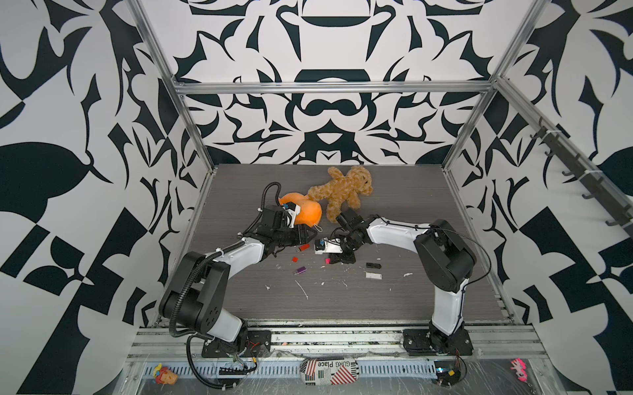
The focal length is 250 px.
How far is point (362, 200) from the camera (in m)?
1.083
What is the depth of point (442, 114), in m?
1.057
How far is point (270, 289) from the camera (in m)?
0.860
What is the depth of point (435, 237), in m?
0.567
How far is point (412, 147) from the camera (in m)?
1.190
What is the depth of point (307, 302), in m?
0.837
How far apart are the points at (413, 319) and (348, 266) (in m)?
0.263
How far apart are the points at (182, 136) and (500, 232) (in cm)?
129.7
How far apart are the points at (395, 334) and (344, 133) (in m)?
0.802
